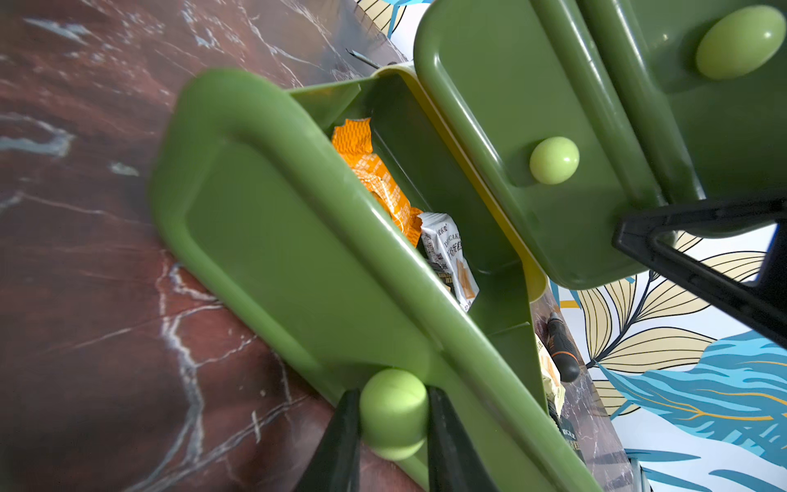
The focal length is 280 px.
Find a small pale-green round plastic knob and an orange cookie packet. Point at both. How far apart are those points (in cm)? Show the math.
Small pale-green round plastic knob: at (556, 154), depth ≈ 15.1 cm
Orange cookie packet: at (351, 140), depth ≈ 16.7 cm
Gap in the image plane ≈ 11.5 cm
Depth gap = 16.7 - 15.1 = 1.6 cm
Total distance = √(gap in the image plane² + depth gap²) = √(11.5² + 1.6²) = 11.6 cm
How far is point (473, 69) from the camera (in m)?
0.15
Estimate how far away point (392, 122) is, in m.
0.23
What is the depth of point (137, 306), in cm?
8.7
